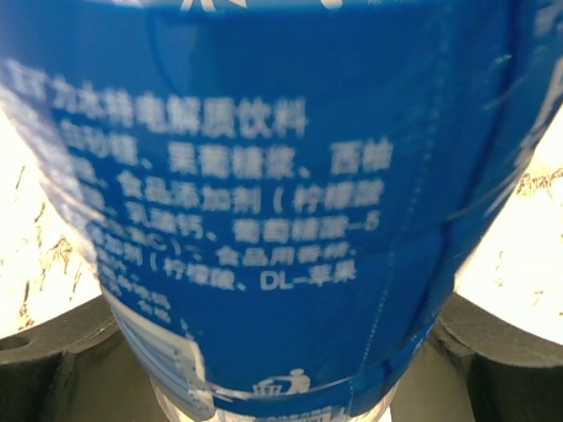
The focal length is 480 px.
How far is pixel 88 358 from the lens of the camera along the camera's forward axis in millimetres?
73

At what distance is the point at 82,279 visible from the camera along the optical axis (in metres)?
0.28

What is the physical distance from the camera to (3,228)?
0.986ft

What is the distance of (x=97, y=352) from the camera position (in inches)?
2.97

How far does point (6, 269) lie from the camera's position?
11.40 inches

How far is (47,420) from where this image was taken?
0.209 feet

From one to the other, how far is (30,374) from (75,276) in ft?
0.80

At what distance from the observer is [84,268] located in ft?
0.94

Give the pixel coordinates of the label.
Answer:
[280,176]

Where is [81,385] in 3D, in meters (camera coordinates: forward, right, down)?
(0.071, -0.029, 0.025)

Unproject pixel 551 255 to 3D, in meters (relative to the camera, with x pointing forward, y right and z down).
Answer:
(0.263, 0.153, 0.025)

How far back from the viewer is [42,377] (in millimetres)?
60

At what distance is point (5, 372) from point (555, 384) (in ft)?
0.17
